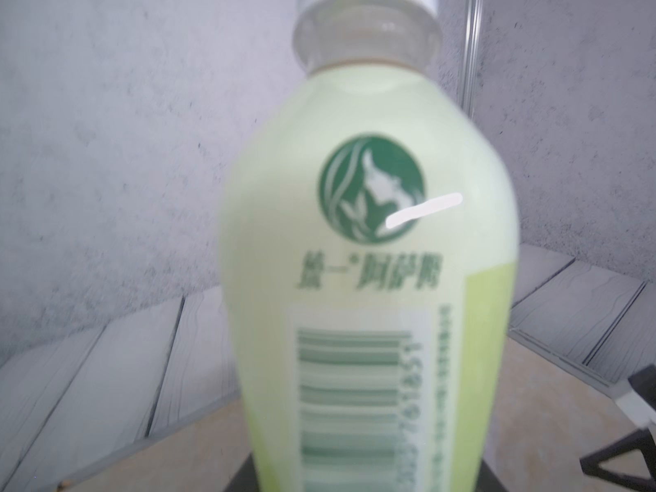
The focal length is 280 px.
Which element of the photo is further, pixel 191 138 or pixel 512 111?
pixel 512 111

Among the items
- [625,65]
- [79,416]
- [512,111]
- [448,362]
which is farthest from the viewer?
[512,111]

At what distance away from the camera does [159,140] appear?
0.504 m

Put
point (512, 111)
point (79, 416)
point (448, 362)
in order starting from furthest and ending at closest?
point (512, 111) > point (79, 416) > point (448, 362)

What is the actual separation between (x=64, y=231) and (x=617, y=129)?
1025 mm

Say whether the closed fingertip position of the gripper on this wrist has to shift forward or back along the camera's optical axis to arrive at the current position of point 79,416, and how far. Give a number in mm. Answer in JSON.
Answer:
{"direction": "forward", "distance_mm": 300}

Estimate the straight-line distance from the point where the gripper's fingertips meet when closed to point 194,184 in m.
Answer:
0.552

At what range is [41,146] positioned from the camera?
436mm

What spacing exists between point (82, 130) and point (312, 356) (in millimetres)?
571

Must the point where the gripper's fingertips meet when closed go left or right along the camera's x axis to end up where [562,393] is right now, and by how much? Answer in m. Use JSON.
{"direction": "right", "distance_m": 0.313}

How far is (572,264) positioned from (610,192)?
0.165 meters

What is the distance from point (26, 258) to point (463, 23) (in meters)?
1.032

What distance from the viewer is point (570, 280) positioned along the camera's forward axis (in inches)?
21.93

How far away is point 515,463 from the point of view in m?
0.287

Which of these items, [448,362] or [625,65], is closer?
[448,362]

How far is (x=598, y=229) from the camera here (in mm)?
571

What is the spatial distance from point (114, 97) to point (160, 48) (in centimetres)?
10.3

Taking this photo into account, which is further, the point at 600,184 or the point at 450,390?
the point at 600,184

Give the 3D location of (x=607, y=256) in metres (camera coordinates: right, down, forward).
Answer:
(0.628, 0.020, 0.564)

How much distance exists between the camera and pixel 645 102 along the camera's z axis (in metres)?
0.473

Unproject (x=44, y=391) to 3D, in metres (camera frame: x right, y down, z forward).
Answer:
(-0.403, 0.194, 0.423)

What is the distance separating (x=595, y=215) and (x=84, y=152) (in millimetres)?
986

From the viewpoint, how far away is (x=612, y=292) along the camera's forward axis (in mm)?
509

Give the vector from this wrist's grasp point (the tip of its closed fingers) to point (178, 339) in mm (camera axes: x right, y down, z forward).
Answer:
(-264, 99, 403)

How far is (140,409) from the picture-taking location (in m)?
0.400

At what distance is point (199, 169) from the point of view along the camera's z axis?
1.804 feet

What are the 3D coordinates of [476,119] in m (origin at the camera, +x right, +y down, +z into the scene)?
(0.433, -0.344, 0.773)
